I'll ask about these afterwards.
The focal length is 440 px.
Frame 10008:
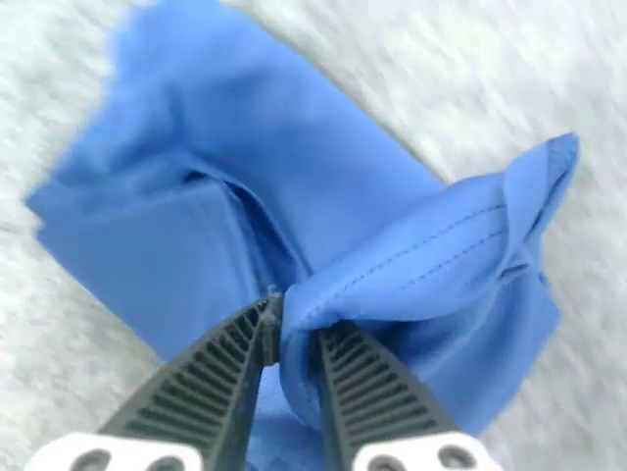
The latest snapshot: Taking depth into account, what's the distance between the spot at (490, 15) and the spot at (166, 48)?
Around 13.9cm

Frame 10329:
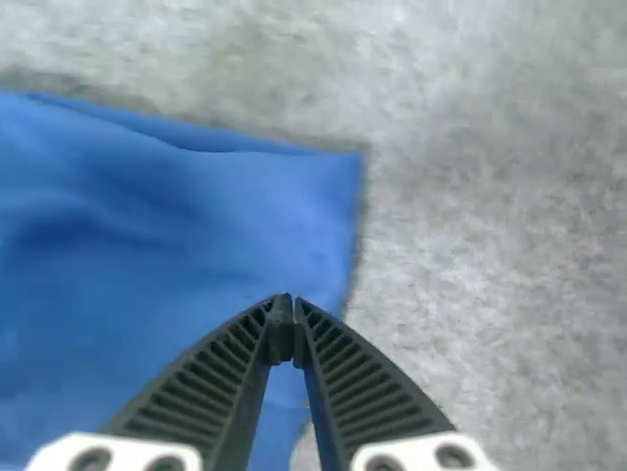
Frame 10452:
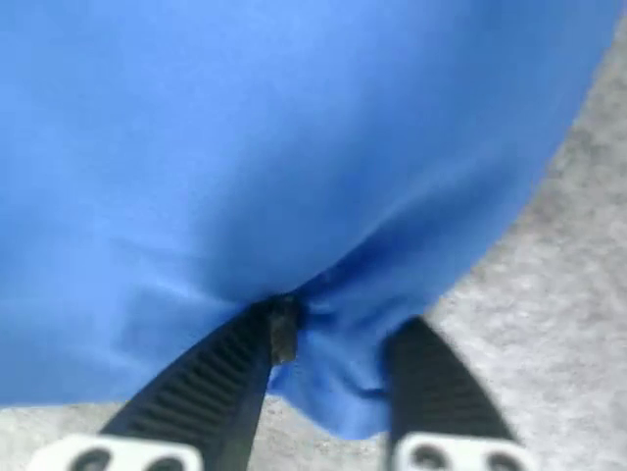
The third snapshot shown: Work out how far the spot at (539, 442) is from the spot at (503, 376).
Around 4.0cm

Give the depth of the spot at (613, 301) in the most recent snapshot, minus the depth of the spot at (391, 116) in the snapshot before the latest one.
-5.2cm

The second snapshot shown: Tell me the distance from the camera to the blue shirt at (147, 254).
Around 19.0cm

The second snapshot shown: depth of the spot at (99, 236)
Around 18.9cm

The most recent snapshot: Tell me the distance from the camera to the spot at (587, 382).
Around 14.0cm

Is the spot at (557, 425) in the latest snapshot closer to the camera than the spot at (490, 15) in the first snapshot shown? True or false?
True

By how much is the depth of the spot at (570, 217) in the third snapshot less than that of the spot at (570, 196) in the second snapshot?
6.5cm

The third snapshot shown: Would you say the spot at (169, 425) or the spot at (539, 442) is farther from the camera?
The spot at (539, 442)

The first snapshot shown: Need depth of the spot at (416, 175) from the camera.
Around 18.3cm

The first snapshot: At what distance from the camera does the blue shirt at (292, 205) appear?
Around 18.6cm

